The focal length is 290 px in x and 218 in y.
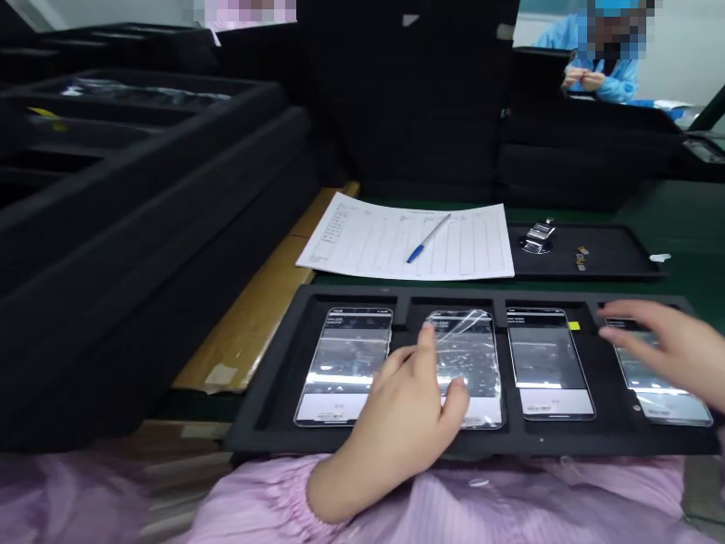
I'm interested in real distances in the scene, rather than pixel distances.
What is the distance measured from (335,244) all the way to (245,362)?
0.750ft

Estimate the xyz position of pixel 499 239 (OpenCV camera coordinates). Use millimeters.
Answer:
(204, -67, 415)

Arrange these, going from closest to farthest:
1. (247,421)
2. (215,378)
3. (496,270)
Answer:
(247,421) < (215,378) < (496,270)

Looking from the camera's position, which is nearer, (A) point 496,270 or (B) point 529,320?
(B) point 529,320

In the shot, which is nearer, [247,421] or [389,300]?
[247,421]

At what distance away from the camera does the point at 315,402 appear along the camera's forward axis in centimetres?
29.2

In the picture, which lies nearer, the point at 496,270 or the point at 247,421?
the point at 247,421

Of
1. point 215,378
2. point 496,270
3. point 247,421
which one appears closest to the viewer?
point 247,421

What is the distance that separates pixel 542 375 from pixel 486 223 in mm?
321

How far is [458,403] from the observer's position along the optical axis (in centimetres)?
21.0

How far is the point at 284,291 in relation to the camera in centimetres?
41.8

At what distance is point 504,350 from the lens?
0.29 meters

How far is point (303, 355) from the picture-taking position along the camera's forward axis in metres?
0.34

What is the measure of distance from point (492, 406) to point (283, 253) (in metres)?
0.37

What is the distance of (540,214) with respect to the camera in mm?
526

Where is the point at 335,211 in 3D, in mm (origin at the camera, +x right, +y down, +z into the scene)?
(-36, -126, 517)

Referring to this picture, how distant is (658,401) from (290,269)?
1.563 feet

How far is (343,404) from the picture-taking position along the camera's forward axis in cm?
28.5

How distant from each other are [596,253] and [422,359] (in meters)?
0.36

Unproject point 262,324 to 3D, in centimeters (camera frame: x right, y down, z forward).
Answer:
(-11.0, 8.2, 38.5)

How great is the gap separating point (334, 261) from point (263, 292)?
0.330 feet

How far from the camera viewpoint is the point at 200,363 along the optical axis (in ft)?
1.17

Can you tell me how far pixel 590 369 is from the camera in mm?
253
